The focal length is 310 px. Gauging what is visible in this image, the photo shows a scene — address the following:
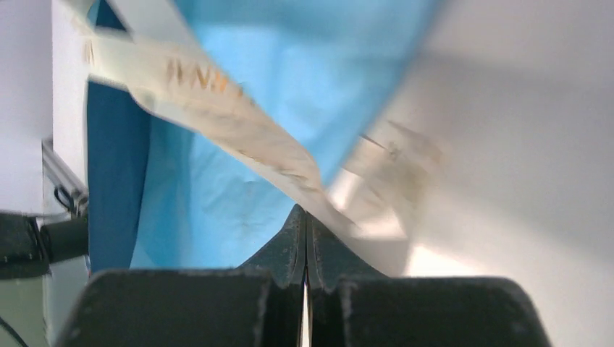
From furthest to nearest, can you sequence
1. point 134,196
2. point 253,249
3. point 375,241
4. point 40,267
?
point 40,267 → point 134,196 → point 253,249 → point 375,241

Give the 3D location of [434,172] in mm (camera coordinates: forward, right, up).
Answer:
(171, 68, 1)

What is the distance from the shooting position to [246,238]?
243mm

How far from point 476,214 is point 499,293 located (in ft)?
0.48

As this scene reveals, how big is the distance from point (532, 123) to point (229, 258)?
22.2 centimetres

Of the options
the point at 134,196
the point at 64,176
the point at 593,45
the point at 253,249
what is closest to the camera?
the point at 593,45

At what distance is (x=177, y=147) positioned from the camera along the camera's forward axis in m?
0.28

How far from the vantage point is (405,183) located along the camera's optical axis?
181mm

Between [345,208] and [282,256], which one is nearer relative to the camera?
[282,256]

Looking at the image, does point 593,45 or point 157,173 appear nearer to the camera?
point 593,45

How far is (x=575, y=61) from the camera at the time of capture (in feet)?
0.43

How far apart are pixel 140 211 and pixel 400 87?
25.9 centimetres

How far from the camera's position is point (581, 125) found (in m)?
0.13

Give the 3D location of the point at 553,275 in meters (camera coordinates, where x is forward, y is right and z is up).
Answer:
(0.143, 0.113, -0.047)

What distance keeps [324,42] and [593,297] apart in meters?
0.19

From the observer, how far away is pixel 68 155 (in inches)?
22.06

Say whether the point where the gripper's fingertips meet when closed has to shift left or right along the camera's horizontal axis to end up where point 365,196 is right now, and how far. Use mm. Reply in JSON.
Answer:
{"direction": "right", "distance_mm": 37}

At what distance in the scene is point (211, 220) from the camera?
0.871 ft

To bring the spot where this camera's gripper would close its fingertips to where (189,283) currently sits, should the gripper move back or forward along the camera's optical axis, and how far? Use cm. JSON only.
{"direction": "back", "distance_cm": 11.8}

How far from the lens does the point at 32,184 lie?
667mm

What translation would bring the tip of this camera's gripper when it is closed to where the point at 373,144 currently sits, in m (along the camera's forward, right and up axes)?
(0.042, 0.040, 0.034)

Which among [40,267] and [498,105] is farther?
[40,267]

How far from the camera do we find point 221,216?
0.26 m

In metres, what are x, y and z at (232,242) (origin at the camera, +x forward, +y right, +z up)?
(0.252, -0.062, -0.056)

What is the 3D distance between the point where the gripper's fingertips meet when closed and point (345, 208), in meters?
0.06

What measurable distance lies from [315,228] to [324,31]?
5.66 inches

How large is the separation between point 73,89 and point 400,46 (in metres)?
0.56
